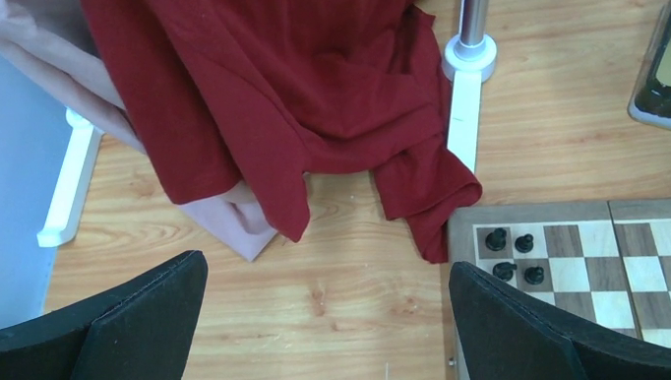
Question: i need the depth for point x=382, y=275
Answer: 425 mm

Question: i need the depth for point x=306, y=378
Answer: 394 mm

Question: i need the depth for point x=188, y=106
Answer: 258 mm

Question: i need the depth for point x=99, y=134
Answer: 558 mm

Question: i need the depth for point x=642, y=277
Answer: 359 mm

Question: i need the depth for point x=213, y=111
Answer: 253 mm

